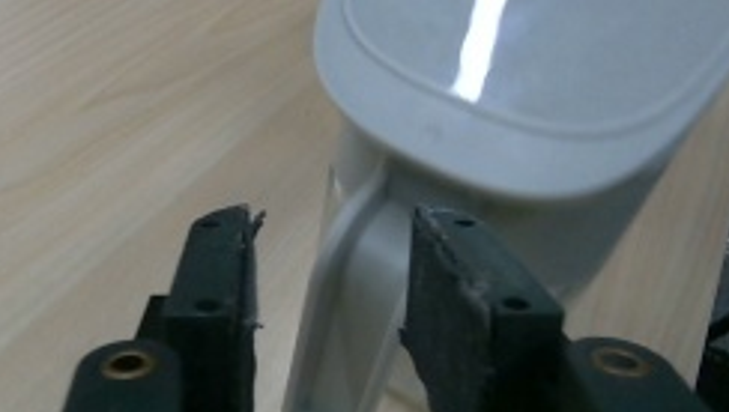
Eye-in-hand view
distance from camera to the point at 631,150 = 125 millimeters.
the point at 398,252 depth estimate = 132 millimeters.
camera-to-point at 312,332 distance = 145 millimeters.
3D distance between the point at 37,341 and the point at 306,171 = 125 millimeters.
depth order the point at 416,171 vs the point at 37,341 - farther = The point at 37,341.
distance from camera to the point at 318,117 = 300 millimeters.
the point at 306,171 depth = 273 millimeters.
